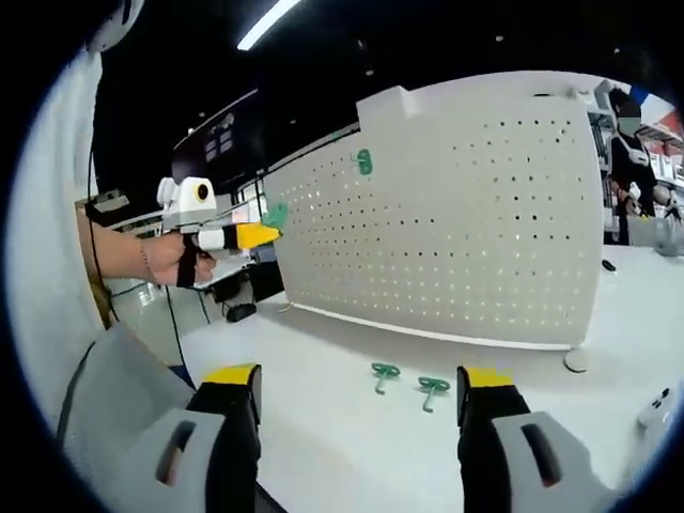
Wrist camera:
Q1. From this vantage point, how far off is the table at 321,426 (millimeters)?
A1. 222 millimeters

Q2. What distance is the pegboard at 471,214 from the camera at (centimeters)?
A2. 28.3 centimeters

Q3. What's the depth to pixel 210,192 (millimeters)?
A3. 259 millimeters

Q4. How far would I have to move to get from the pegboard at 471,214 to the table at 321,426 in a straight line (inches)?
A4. 13.6 inches

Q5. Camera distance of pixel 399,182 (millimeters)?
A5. 337 millimeters

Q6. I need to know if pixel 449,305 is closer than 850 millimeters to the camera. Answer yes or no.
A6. yes

